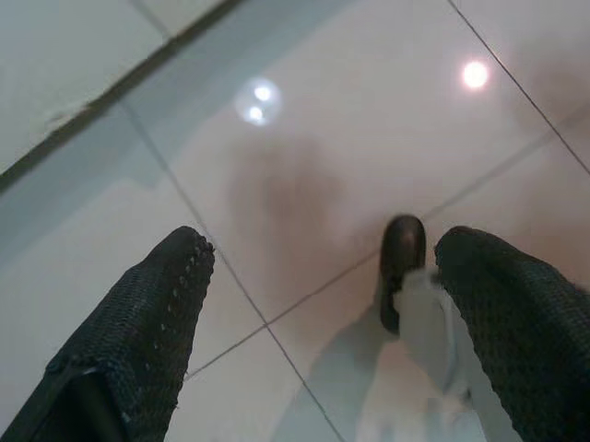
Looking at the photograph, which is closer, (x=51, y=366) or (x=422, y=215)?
(x=51, y=366)

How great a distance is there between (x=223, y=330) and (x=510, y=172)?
55.2 centimetres

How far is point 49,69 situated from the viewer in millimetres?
511

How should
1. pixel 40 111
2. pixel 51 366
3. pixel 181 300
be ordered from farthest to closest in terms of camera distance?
pixel 40 111 → pixel 181 300 → pixel 51 366

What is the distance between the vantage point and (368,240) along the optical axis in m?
0.631

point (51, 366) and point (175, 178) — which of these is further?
point (175, 178)

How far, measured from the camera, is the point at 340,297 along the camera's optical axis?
2.037ft

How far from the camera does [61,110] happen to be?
590mm

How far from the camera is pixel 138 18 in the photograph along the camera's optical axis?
1.725ft

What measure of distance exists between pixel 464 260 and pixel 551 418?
3.5cm

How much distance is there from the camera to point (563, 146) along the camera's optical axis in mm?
599

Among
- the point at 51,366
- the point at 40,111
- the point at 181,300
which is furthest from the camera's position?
the point at 40,111

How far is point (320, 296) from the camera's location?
630 mm

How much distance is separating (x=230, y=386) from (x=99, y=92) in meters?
0.543

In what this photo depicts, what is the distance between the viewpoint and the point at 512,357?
0.231ft

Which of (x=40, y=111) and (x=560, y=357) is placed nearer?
(x=560, y=357)

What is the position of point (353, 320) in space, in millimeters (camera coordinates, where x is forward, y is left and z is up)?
(619, -92, -166)

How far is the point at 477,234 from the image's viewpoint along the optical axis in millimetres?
92

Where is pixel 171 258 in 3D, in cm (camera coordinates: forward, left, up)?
(8.2, 2.8, -0.8)

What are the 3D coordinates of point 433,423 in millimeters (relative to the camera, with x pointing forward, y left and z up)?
(605, -221, -331)

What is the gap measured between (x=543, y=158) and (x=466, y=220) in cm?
15.9

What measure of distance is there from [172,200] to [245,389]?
1.189 ft

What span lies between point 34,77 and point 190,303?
58.3cm
